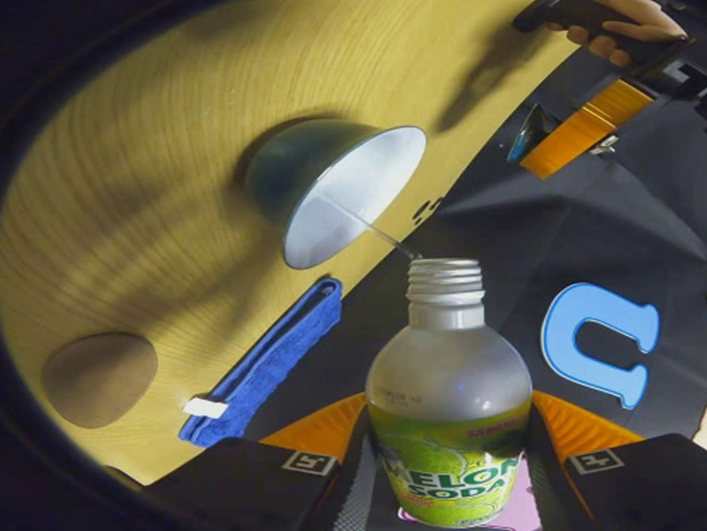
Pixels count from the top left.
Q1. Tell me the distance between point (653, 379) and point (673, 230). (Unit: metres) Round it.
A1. Around 0.35 metres.

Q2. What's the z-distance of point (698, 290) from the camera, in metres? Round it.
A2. I'd estimate 0.34 metres.

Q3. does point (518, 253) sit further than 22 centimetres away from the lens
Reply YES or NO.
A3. YES

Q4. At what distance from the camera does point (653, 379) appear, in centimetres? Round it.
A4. Approximately 34 centimetres.

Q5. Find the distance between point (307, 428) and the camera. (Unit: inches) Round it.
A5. Maybe 4 inches.

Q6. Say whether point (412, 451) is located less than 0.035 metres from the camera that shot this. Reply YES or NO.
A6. NO

